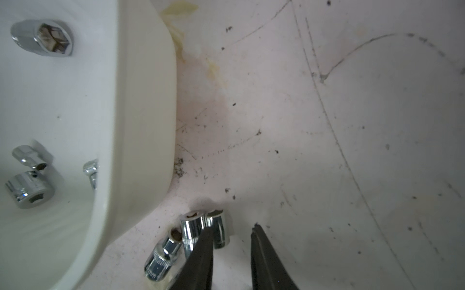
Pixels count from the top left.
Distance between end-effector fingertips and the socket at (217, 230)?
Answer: 0.011 metres.
